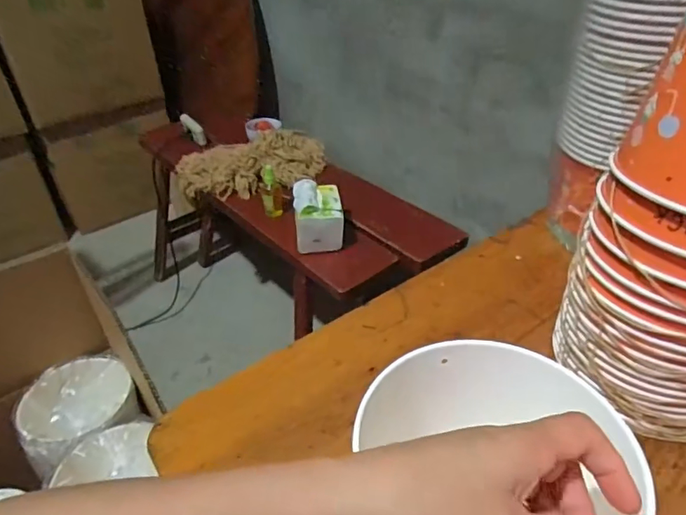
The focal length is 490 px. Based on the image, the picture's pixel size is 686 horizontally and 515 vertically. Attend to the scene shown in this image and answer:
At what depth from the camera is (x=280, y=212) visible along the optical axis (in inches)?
44.48

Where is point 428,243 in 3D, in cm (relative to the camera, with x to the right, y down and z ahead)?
(18.2, -2.9, 103.2)

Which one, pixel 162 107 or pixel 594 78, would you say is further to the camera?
pixel 162 107

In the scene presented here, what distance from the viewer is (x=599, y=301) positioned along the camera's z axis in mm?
421

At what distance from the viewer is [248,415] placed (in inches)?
18.14

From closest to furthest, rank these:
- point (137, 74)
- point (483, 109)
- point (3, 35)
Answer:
1. point (483, 109)
2. point (3, 35)
3. point (137, 74)

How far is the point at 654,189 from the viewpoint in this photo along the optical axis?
0.349 metres

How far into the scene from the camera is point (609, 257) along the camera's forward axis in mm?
402

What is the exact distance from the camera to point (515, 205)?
3.528 ft

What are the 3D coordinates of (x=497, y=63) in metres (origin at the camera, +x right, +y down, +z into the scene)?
(0.324, -0.406, 1.024)

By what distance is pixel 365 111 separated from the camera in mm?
1397

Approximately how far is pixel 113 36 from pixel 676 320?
2.018 metres

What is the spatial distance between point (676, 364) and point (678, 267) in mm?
90

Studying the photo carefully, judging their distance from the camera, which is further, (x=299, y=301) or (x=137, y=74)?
(x=137, y=74)

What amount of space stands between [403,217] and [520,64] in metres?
0.387

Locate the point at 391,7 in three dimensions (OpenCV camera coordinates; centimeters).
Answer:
(11.9, -61.9, 121.0)

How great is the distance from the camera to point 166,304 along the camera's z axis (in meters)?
1.537

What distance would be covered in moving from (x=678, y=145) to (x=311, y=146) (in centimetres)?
104.1

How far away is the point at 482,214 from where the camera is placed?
115.9 centimetres

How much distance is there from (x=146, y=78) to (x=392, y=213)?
1363 millimetres

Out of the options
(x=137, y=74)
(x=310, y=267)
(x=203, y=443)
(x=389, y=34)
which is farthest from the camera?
(x=137, y=74)

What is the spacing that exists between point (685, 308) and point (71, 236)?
6.359 feet

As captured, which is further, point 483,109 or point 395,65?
point 395,65
